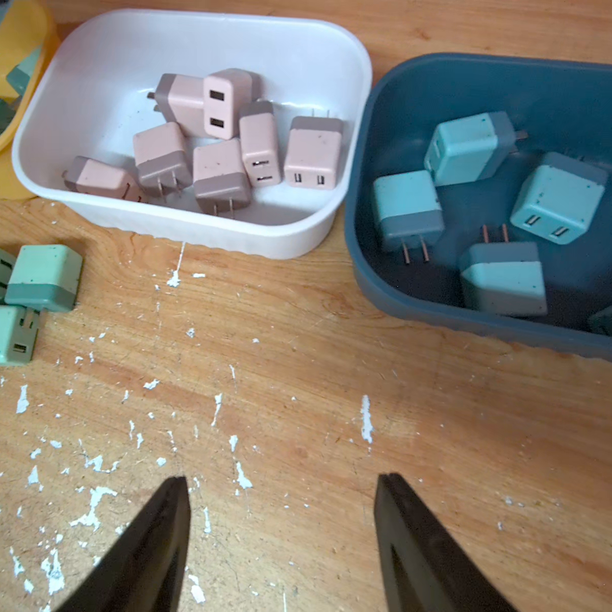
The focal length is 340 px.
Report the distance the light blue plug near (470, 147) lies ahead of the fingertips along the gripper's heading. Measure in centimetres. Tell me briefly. The light blue plug near (470, 147): 18.4 centimetres.
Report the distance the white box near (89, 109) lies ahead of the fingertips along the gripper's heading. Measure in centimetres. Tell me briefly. The white box near (89, 109): 27.4 centimetres.
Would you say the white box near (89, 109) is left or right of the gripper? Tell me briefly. Left, judging by the image.
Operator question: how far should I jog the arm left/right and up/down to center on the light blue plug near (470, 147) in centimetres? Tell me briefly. That's 12.4 centimetres right and 7.0 centimetres up.
